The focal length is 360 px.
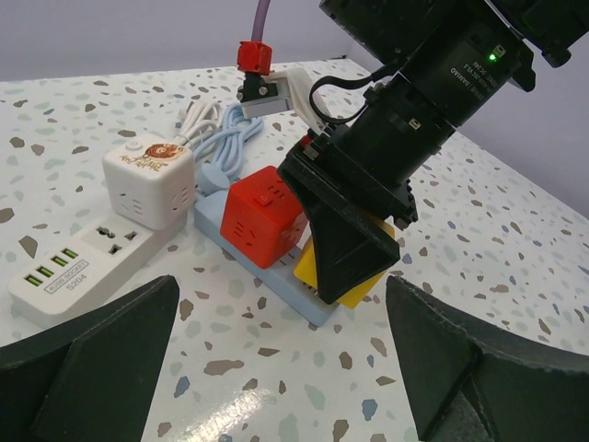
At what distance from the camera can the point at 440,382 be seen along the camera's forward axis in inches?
3.65

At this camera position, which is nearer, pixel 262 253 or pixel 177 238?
pixel 262 253

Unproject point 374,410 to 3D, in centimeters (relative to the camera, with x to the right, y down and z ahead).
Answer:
(6.0, 15.2, 29.2)

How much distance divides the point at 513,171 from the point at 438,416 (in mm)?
722

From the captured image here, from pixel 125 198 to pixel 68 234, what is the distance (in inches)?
3.07

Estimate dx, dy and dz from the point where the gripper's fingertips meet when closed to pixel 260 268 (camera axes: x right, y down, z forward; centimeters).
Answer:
(-2.8, 1.6, 17.9)

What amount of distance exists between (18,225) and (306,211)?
10.63 inches

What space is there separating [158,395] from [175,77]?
49.9 cm

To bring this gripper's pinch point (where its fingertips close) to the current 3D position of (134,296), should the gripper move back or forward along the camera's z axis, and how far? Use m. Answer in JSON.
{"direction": "back", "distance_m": 0.033}

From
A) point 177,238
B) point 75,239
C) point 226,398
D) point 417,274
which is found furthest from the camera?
point 417,274

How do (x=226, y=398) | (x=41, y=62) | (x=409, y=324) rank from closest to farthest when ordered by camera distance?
1. (x=409, y=324)
2. (x=226, y=398)
3. (x=41, y=62)

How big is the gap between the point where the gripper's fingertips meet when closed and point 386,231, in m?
0.122

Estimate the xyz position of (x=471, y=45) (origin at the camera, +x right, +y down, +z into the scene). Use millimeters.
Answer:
(97, -101, 200)

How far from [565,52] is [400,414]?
0.278m

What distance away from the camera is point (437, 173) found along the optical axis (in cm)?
60.0

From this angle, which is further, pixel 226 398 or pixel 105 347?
pixel 226 398

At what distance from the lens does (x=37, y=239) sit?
315 mm

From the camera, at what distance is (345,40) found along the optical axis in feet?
2.915

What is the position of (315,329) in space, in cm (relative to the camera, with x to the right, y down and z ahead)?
(1.4, 9.7, 33.0)

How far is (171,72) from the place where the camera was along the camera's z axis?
59.2 cm

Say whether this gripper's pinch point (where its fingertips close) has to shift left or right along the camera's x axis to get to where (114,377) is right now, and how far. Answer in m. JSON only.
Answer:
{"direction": "left", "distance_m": 0.042}

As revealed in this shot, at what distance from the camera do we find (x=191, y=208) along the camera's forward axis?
39.2 centimetres

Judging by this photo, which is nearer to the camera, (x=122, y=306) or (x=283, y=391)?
(x=122, y=306)

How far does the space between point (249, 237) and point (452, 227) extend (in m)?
0.320

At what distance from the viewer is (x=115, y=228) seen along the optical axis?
31.0 centimetres

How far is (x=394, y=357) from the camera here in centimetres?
33.1

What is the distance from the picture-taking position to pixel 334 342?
32.6 centimetres
